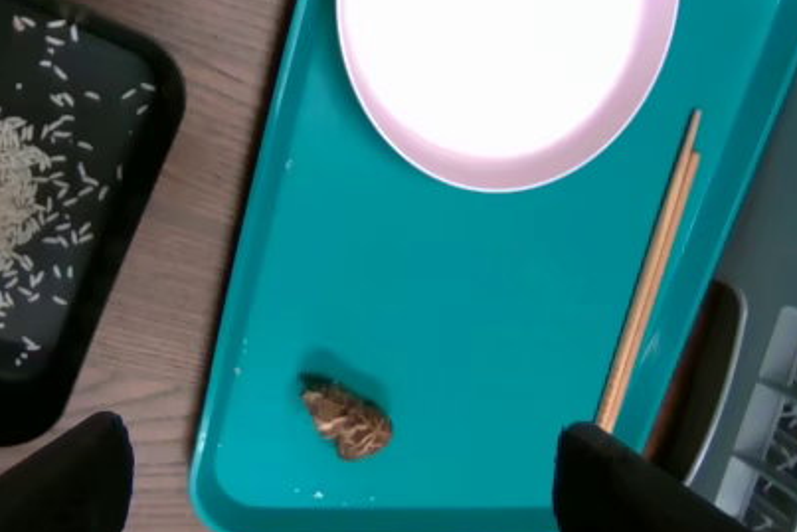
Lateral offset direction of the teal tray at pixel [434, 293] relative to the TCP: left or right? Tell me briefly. Right!
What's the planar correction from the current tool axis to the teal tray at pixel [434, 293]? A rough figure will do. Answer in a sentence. You'd move 5 cm right and 13 cm down.
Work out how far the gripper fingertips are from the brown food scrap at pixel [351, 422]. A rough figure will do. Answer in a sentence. It measures 26 cm.
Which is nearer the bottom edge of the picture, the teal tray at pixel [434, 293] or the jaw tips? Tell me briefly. The jaw tips are closer to the bottom edge than the teal tray at pixel [434, 293].
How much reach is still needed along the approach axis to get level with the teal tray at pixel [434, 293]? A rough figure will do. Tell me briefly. Looks like 24 cm.
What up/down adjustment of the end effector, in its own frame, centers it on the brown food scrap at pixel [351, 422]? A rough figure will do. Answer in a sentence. Go 17 cm down.
